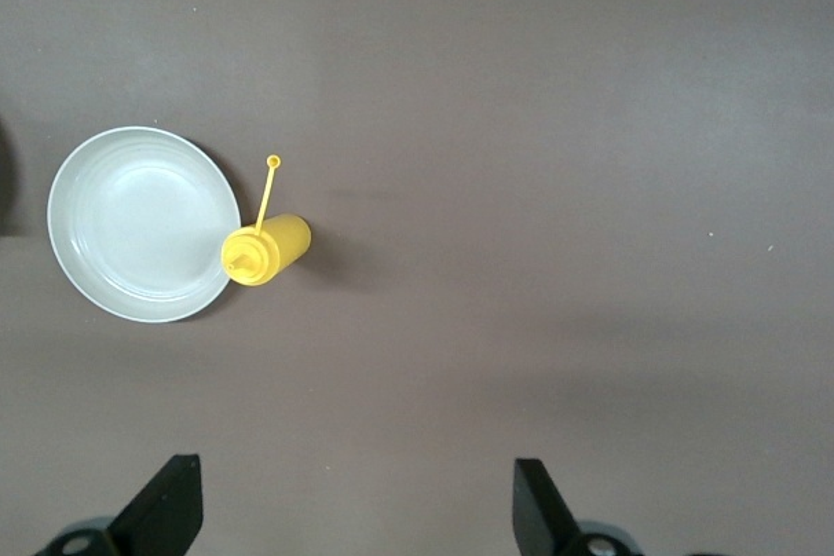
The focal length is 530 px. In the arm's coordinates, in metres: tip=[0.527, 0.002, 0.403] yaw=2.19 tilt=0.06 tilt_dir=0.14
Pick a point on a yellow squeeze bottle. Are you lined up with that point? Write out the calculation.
Yellow squeeze bottle: at (260, 249)
Where the gripper would land: (393, 269)
Offset right in the image ≈ -0.096 m
Offset up in the image ≈ 0.040 m
Image right, in the arm's axes = (cos(yaw), sin(yaw)) = (cos(2.19), sin(2.19)) = (-0.580, 0.814)
Image up, in the arm's axes = (-sin(yaw), cos(yaw)) = (-0.814, -0.580)
Move = offset right × image right + offset up × image up = -0.096 × (-0.580, 0.814) + 0.040 × (-0.814, -0.580) = (0.023, -0.101) m
New position = tip + move = (0.527, 0.002) + (0.023, -0.101) = (0.550, -0.099) m
Length of the move = √(0.023² + (-0.101)²) = 0.104 m
Lined up (within 0.02 m)? 0.104 ≥ 0.02, so no
